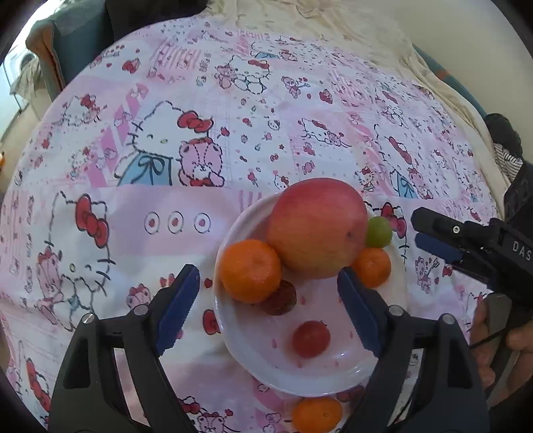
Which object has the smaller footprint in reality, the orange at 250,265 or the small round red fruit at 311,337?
The small round red fruit.
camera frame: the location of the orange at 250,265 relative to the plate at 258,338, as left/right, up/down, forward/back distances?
Left: 0.3 centimetres, then up: 6.9 centimetres, then back: 1.8 centimetres.
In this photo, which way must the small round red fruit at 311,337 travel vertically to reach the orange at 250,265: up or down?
Up.
